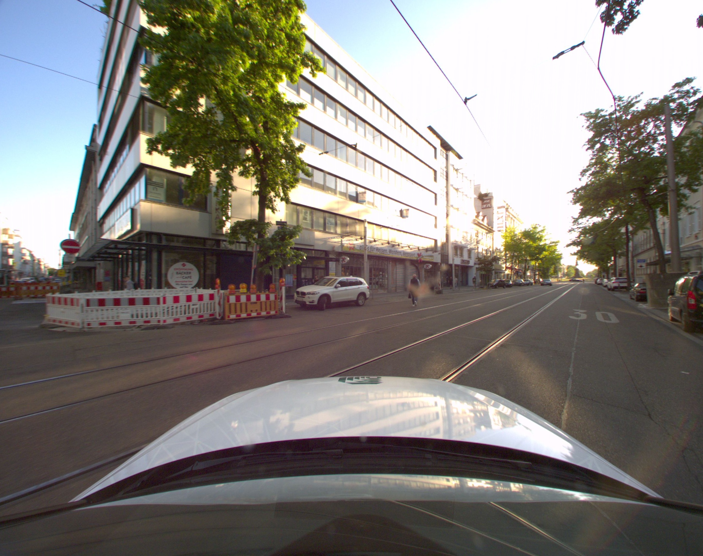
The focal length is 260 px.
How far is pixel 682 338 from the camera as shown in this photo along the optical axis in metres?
7.28

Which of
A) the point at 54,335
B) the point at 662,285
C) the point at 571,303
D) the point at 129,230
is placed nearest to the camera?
the point at 54,335

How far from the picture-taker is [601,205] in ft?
57.2

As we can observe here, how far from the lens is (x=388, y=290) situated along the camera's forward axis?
90.2ft

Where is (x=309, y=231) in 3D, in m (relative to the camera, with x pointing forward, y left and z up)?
(19.21, 3.43, 3.25)

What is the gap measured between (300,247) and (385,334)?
12520mm

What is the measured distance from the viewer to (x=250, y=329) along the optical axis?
864cm

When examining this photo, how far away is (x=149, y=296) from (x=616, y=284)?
4473cm

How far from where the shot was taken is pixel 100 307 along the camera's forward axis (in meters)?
8.26

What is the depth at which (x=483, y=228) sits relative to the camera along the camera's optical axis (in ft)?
169

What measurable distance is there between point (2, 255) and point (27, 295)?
69.5 metres

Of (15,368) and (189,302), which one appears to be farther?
(189,302)

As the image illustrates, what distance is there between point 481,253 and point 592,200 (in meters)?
33.6

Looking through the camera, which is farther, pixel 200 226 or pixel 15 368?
pixel 200 226

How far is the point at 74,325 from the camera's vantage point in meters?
8.35

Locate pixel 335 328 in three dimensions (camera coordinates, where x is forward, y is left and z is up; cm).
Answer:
(849, 66, -165)

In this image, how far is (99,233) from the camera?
80.3 ft

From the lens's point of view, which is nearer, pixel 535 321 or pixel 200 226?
pixel 535 321

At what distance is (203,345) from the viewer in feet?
21.1

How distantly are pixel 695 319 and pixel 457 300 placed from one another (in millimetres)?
12003

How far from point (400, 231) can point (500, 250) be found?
43.7m

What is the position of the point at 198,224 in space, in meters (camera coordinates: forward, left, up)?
(13.64, 8.19, 2.66)

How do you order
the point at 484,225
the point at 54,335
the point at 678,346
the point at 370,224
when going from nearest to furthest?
the point at 678,346
the point at 54,335
the point at 370,224
the point at 484,225
